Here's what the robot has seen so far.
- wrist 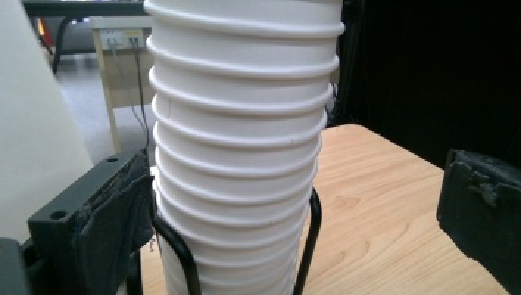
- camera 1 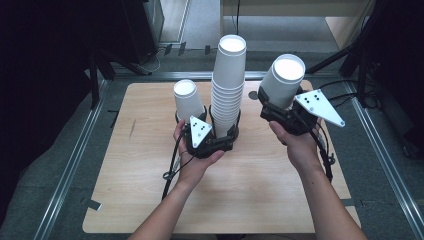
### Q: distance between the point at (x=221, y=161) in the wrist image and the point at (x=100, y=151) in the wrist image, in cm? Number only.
190.8

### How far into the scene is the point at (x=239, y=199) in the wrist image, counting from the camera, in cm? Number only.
14.0

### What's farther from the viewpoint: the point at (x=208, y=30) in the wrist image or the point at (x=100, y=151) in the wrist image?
point at (x=100, y=151) in the wrist image

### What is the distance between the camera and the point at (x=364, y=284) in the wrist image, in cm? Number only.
28.8

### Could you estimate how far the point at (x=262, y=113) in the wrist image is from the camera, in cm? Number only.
12.3

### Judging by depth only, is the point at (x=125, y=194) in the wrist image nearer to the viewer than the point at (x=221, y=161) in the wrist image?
yes

